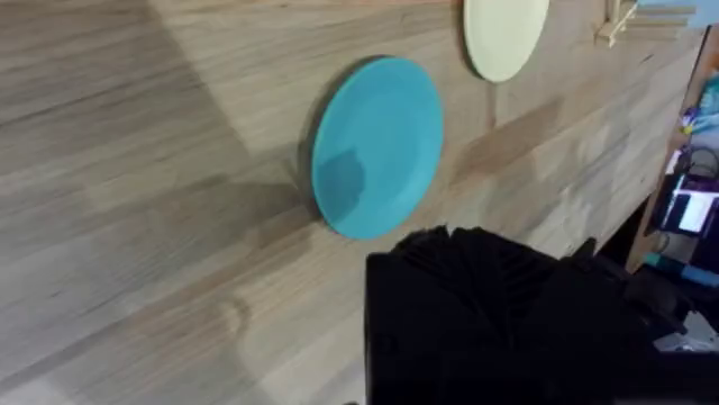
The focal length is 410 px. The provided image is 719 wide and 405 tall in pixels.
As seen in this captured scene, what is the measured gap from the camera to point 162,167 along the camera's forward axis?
175 mm

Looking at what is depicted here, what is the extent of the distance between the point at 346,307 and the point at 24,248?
19.4cm

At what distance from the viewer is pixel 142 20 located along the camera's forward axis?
0.502 feet

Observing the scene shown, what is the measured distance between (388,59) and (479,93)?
0.118 meters

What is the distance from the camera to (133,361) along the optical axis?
0.195m

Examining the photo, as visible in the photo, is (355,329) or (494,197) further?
(494,197)

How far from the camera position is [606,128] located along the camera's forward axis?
566mm

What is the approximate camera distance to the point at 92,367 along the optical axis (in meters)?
0.183

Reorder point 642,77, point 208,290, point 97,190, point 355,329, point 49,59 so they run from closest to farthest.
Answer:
point 49,59 → point 97,190 → point 208,290 → point 355,329 → point 642,77

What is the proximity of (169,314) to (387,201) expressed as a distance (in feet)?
0.486

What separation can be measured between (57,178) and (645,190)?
103.6 cm

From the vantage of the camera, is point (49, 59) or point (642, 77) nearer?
point (49, 59)

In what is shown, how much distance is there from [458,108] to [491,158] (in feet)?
0.263

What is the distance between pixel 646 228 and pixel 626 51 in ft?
5.782

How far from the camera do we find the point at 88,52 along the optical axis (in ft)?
0.475

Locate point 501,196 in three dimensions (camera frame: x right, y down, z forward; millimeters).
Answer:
(146, -10, 411)

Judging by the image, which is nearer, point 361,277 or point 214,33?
point 214,33

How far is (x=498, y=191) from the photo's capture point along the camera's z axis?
0.401 m

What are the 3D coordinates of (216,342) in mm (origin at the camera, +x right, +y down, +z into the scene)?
(-77, 75, 225)

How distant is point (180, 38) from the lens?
16.4 centimetres

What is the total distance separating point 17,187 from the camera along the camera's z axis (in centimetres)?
14.4

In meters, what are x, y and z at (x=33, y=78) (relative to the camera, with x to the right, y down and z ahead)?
(-0.108, -0.043, 0.137)

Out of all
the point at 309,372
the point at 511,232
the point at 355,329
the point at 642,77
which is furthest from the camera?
the point at 642,77
